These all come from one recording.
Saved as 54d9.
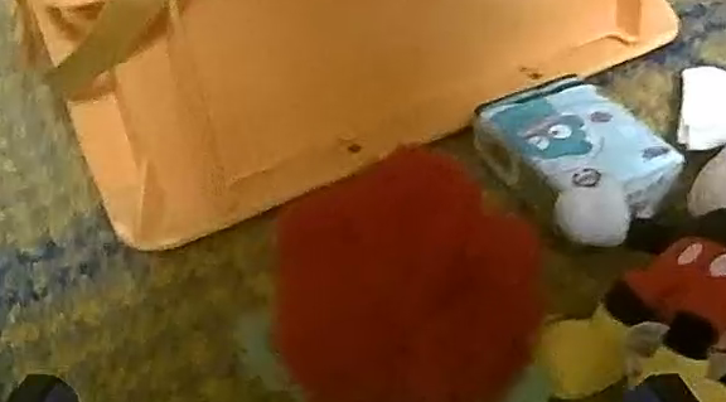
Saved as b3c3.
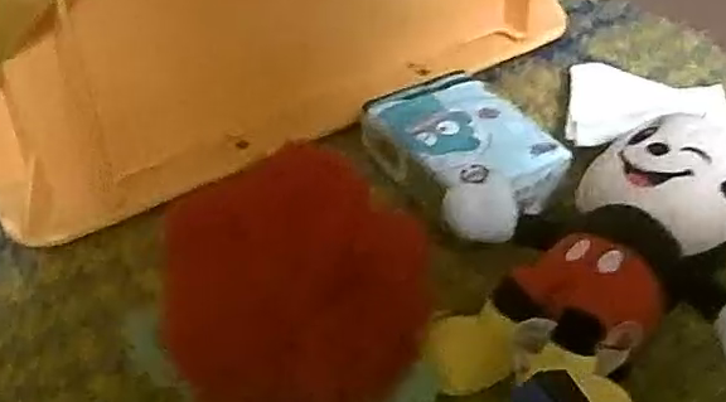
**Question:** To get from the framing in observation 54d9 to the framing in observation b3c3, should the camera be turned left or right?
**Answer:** right

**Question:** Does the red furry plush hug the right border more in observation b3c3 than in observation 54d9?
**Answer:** no

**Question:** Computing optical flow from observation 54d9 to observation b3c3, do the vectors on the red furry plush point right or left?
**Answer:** left

